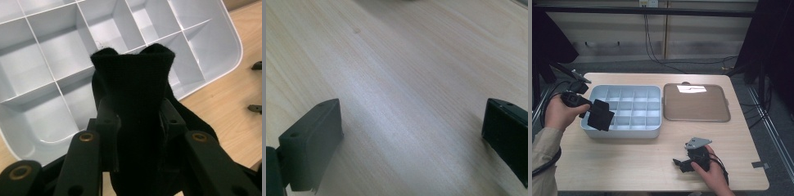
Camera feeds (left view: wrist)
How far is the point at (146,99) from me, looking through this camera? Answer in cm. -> 8.3 cm
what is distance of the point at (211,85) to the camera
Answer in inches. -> 13.2 in
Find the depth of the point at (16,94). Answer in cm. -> 21.9 cm
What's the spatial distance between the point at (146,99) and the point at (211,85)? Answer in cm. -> 28.9 cm
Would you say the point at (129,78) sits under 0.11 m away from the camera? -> yes
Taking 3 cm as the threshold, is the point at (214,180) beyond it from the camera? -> yes
